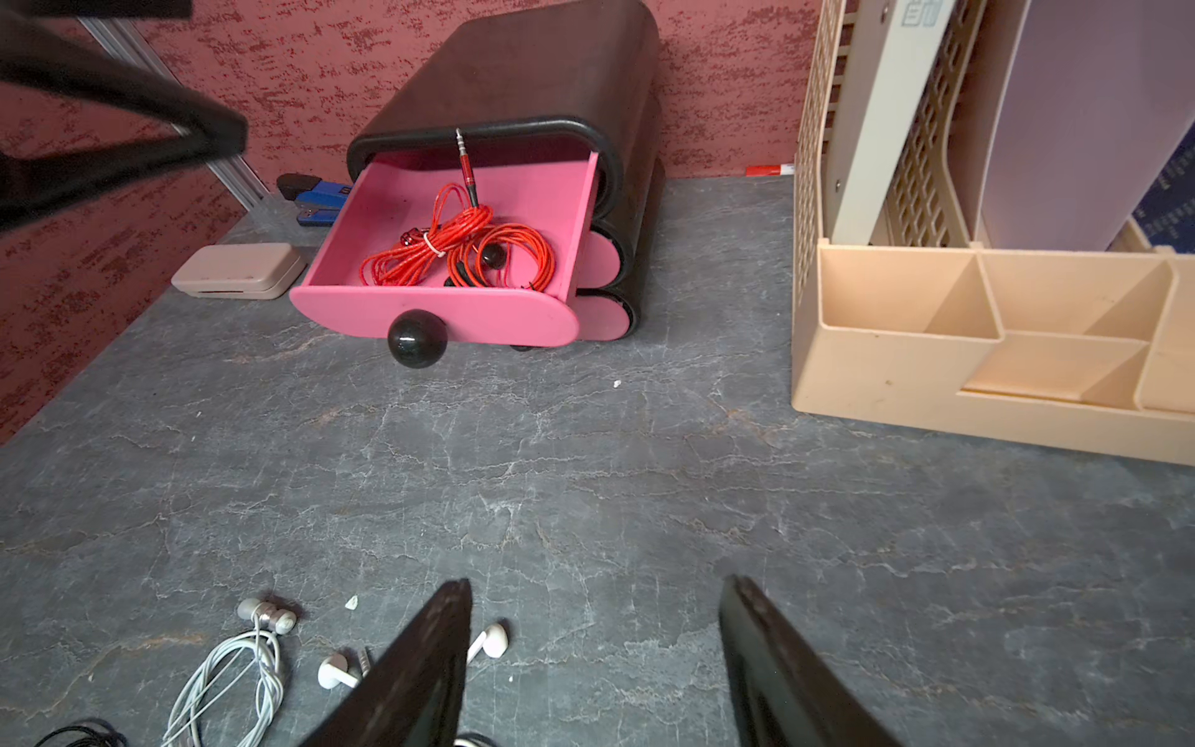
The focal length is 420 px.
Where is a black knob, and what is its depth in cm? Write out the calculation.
Pixel: (417, 340)
Opposite edges: (387, 338), (447, 338)
Size in pixels = 447 - 387 = 60 px
True size ≈ 3.0 cm
Distance from the camera = focal length × true size / size in pixels = 420 × 3.0 / 60 = 21.0 cm
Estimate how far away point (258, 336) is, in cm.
48.3
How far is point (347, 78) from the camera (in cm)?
54.1
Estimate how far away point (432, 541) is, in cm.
30.5
